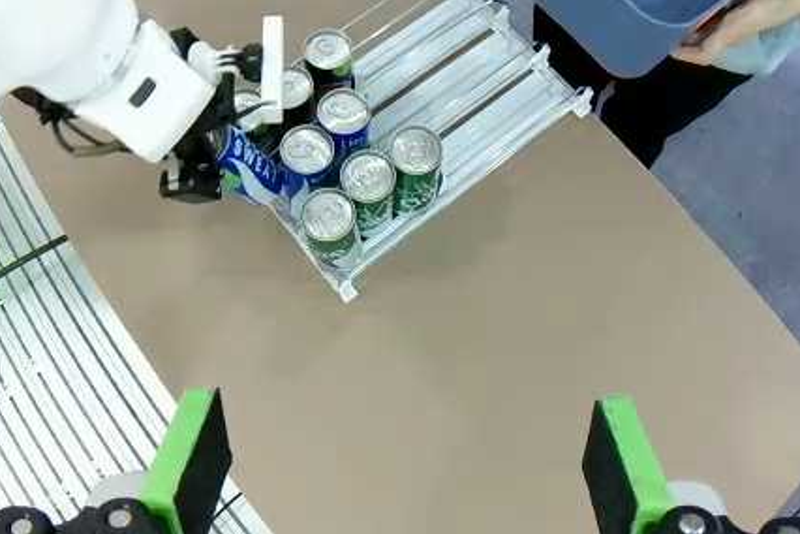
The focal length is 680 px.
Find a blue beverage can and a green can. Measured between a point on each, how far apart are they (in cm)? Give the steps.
Blue beverage can: pixel (252, 175), depth: about 63.5 cm
Green can: pixel (327, 219), depth: about 61.6 cm
Difference across the image: about 8.5 cm
Depth difference = 63.5 - 61.6 = 1.9 cm
Total distance = sqrt(difference across the image^2 + depth difference^2) = sqrt(8.5^2 + 1.9^2) = 8.7 cm
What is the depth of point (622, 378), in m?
0.704
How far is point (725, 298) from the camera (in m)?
0.730
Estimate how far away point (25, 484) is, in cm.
79.0
